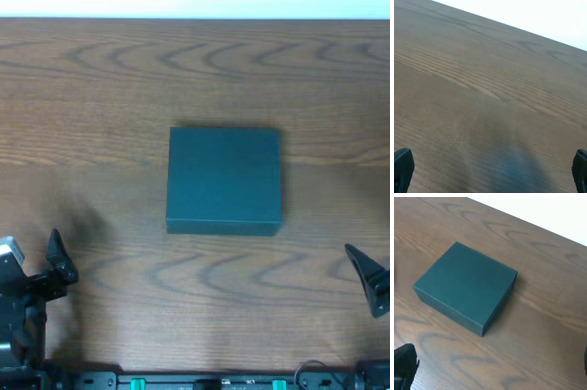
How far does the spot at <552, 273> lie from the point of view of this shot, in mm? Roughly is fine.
approx. 574 mm

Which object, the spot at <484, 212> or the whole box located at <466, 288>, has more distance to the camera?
the spot at <484, 212>

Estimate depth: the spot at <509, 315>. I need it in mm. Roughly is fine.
approx. 493 mm

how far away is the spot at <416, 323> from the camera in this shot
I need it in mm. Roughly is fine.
approx. 468 mm

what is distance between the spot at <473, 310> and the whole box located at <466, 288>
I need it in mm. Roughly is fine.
approx. 59 mm

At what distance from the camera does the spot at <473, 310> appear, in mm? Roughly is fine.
approx. 403 mm

